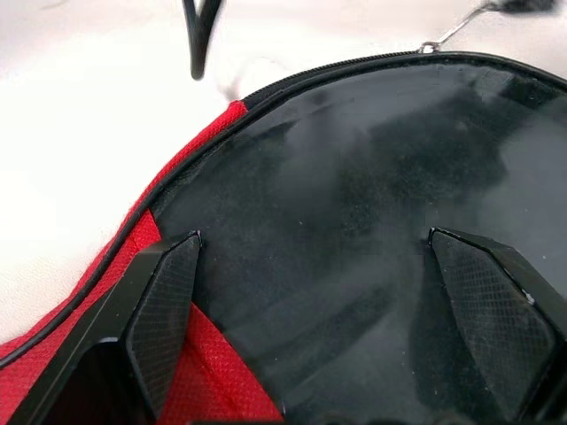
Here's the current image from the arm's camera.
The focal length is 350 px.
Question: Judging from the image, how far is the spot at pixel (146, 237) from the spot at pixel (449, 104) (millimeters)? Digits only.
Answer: 113

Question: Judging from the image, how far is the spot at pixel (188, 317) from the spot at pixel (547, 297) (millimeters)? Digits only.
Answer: 76

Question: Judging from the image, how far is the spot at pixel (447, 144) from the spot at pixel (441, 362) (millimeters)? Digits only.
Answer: 71

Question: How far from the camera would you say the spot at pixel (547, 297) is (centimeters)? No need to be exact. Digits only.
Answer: 6

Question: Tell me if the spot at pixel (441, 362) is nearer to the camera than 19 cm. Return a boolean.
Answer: True

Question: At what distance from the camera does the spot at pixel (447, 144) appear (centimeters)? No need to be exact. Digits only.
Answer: 12

